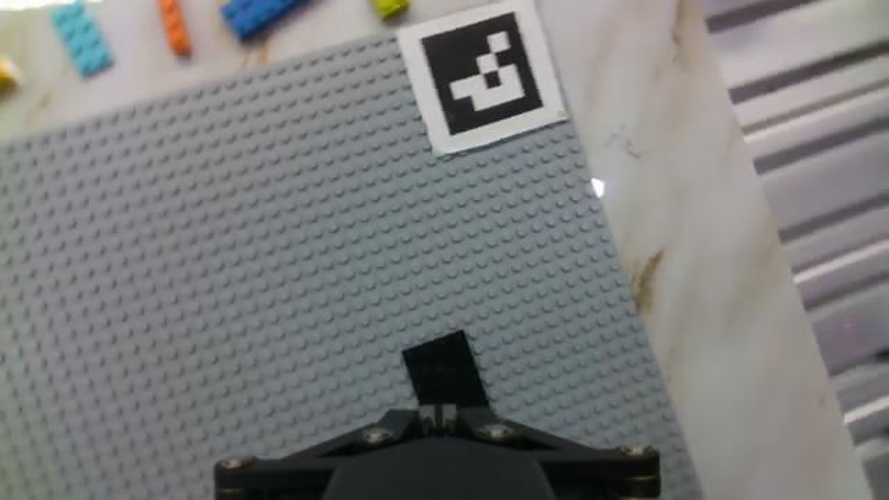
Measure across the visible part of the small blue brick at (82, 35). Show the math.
Physical size ≈ 1.6 cm
Opposite edges: (65, 45), (96, 29)
Apparent size = √((96 − 65)² + (45 − 29)²) = 35 px
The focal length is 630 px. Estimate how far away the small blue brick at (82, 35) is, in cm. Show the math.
Distance from the camera = focal length × physical size ÷ apparent size = 630 × 1.6 ÷ 35 = 28.8 cm
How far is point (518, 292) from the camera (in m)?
0.313
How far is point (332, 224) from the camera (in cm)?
30.4
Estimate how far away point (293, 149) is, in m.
0.303
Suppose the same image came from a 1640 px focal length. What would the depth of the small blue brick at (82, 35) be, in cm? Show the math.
Distance from the camera = focal length × physical size ÷ apparent size = 1640 × 1.6 ÷ 35 = 75.0 cm
